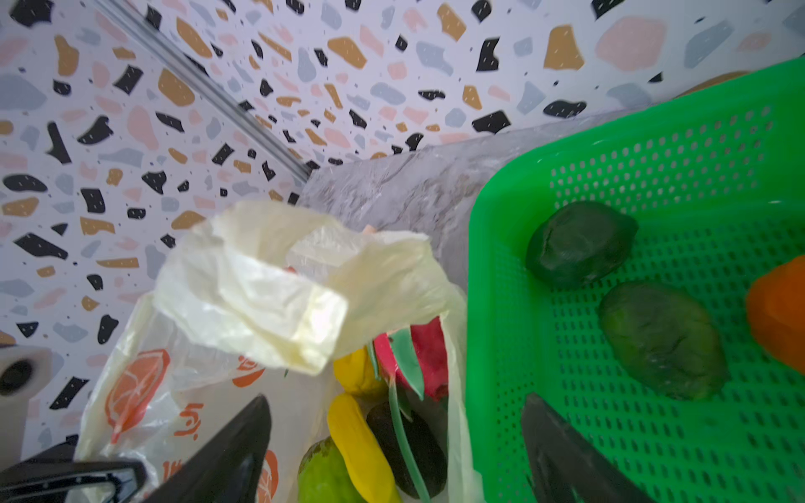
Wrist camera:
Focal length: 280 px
How far ahead along the tool axis is the green fruit at pixel (660, 332) from the TCP?
Options: 48 millimeters | 76 millimeters
76 millimeters
Please report the left/right offset of the green fruit at pixel (660, 332) from the gripper.
Options: left 172 millimeters | right 172 millimeters
right 172 millimeters
